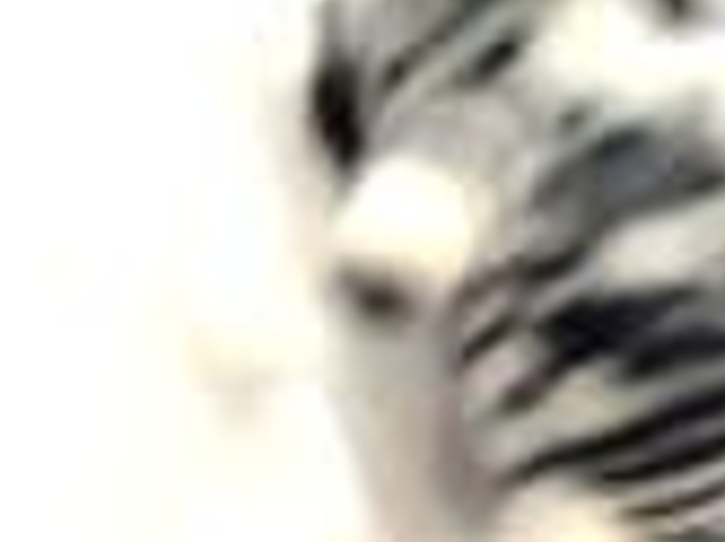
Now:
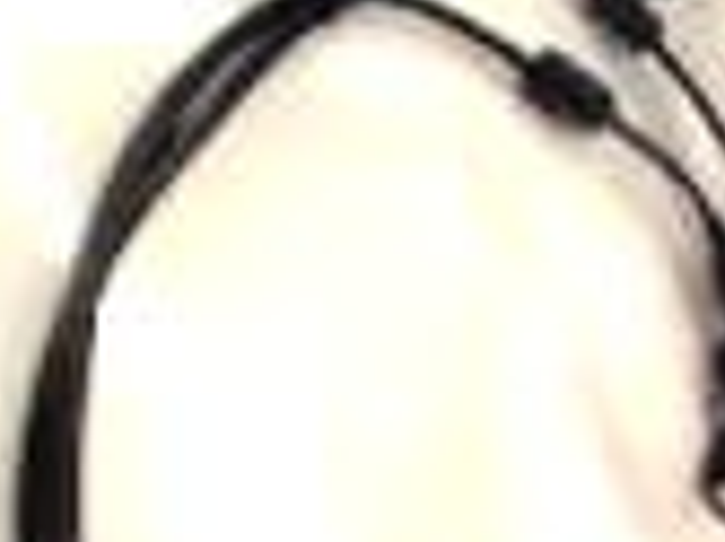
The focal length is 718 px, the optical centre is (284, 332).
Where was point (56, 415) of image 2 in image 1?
moved
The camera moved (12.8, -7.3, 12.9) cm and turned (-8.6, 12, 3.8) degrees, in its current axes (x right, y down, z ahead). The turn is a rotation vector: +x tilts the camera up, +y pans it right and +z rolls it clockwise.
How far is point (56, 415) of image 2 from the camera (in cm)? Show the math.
In image 1: it moved, so can't triangulate
Depth ≈ 7.7 cm
